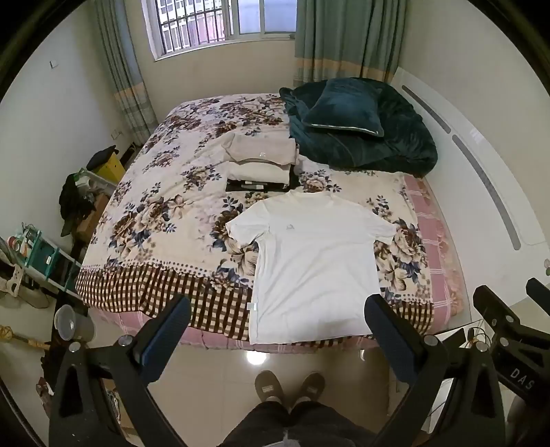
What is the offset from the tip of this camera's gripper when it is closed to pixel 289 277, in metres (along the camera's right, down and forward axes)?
(0.052, 0.129, 0.621)

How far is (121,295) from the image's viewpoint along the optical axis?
69.8 cm

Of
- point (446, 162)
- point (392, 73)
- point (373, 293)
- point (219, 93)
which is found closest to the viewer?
point (373, 293)

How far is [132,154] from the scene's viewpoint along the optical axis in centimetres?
206.0

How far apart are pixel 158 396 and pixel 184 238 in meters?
1.026

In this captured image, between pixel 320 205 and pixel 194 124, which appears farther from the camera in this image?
pixel 194 124

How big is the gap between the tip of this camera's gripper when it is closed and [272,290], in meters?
0.620

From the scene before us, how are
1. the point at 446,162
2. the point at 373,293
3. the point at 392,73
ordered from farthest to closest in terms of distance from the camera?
the point at 392,73 → the point at 446,162 → the point at 373,293

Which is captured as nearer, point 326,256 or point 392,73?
point 326,256

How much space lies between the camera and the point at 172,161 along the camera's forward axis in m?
1.126

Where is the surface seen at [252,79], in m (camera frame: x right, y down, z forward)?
(-0.222, -1.478, 1.640)

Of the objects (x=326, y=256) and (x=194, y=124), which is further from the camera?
(x=194, y=124)

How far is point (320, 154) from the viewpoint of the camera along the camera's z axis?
1052 mm

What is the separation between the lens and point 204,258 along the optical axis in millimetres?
804

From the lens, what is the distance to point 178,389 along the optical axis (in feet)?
2.904

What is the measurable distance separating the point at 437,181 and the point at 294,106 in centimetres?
108.8

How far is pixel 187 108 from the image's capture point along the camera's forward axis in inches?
60.33

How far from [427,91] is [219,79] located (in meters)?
1.819

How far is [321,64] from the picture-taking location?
1.456 meters

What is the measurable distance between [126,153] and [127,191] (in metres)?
1.477

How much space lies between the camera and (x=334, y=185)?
1.006m

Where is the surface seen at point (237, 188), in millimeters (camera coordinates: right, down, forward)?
(-181, -209, 991)

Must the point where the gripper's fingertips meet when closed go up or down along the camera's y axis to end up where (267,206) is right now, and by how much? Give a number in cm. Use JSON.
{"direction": "up", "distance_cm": 15.1}

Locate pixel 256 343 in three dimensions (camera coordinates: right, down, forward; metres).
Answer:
(-0.065, 0.380, 0.654)

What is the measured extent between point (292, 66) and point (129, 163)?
210.9 centimetres

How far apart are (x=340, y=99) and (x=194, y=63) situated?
1492 mm

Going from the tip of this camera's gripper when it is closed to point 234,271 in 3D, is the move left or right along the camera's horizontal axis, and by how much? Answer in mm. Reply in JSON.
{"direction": "left", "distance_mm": 153}
